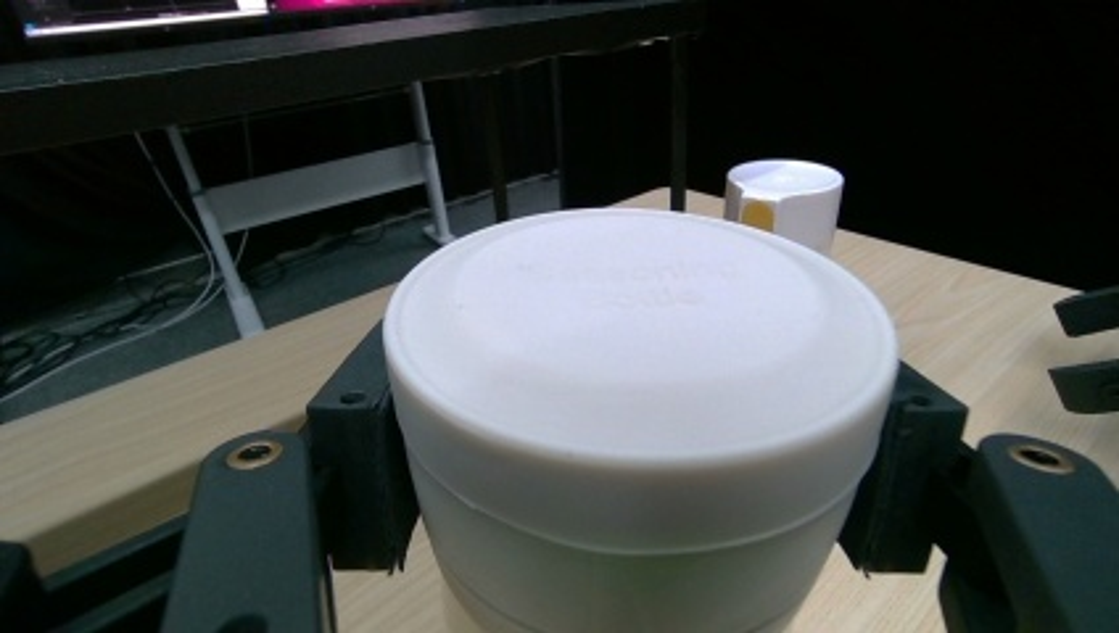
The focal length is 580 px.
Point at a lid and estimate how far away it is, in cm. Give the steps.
Position in the image: (642, 360)
Endpoints: (391, 379), (890, 379)
Size in the image = 890 - 391 = 499 px
Actual size ≈ 5.6 cm
Depth = focal length · actual size / size in the image = 580 · 5.6 / 499 = 6.5 cm
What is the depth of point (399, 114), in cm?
207.4
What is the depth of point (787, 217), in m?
0.300
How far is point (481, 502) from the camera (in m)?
0.061
